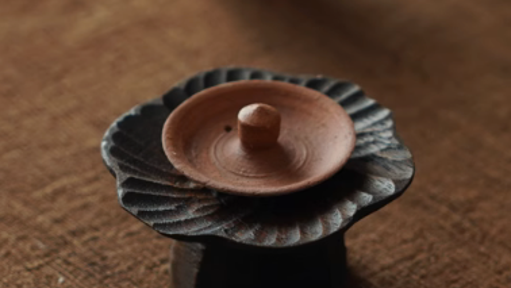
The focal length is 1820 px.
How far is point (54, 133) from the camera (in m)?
0.57
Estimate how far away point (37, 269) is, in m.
0.52
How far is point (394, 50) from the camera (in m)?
0.61
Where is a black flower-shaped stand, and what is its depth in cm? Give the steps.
Location: (256, 230)
Edges: (120, 203), (399, 195)
Span in the image = √((399 - 120)² + (203 - 195)²) = 279 px
True span ≈ 7.5 cm
Depth = focal length × true span / span in the image = 1820 × 7.5 / 279 = 48.9 cm
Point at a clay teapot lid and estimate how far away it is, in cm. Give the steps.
Location: (258, 137)
Edges: (162, 138), (354, 137)
Span in the image = √((354 - 162)² + (138 - 137)²) = 192 px
True span ≈ 5.2 cm
Depth = focal length × true span / span in the image = 1820 × 5.2 / 192 = 49.3 cm
